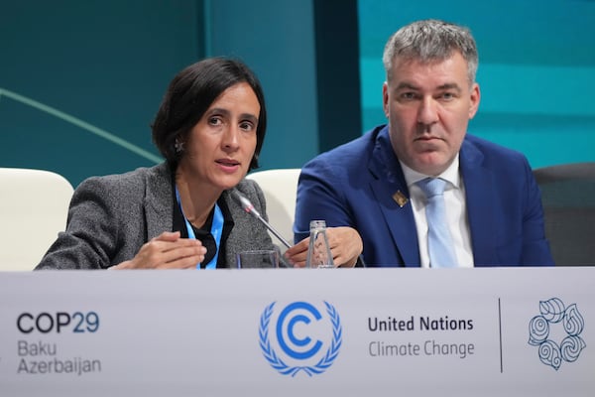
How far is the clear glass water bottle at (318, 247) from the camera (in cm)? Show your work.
Opposite edges: (320, 220), (320, 267)
True size: about 7.1 cm
Size in pixels = 267 - 220 = 47 px
Focal length: about 2730 px
Distance from the camera = focal length * true size / size in pixels = 2730 * 7.1 / 47 = 412.4 cm
